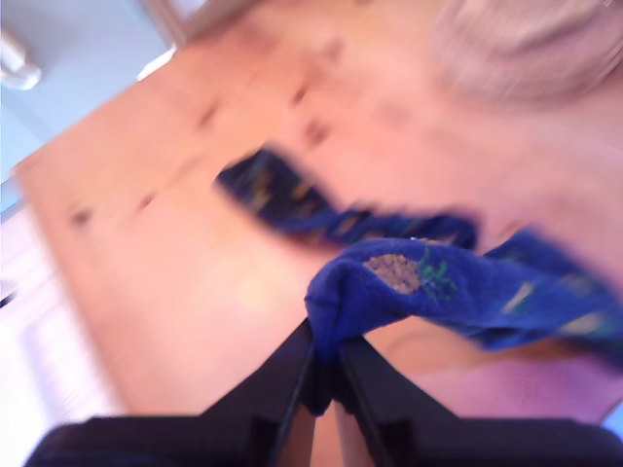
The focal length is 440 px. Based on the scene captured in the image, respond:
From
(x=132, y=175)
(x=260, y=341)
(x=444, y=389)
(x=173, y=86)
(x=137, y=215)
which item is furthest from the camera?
(x=173, y=86)

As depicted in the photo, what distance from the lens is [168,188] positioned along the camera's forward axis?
0.496 m

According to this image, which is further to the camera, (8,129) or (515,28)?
(8,129)

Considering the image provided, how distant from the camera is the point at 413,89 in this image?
1.551 ft

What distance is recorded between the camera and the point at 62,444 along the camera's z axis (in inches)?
2.10

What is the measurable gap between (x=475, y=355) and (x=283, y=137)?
30.6 centimetres

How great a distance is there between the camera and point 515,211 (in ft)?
1.148

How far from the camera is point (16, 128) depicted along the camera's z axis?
1722mm

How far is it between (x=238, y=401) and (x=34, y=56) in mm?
1991

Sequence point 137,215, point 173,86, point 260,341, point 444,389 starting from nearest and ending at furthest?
point 444,389 < point 260,341 < point 137,215 < point 173,86

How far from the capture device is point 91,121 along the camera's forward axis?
635 mm

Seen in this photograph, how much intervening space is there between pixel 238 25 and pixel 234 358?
538 millimetres

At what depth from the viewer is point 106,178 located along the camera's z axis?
1.778 ft

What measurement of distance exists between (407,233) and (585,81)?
0.229 metres

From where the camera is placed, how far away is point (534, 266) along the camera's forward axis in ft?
0.992

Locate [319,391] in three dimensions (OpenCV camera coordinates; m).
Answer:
(0.000, 0.040, 0.114)

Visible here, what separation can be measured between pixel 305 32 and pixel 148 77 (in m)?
0.247

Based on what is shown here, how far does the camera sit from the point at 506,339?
29.4 cm

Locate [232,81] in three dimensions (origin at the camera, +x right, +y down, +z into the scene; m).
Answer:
(-0.115, -0.206, 0.590)

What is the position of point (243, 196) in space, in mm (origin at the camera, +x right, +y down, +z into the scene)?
(-70, -38, 415)

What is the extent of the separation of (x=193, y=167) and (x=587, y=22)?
0.420m

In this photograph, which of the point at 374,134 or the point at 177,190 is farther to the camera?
the point at 177,190

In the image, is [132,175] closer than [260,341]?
No
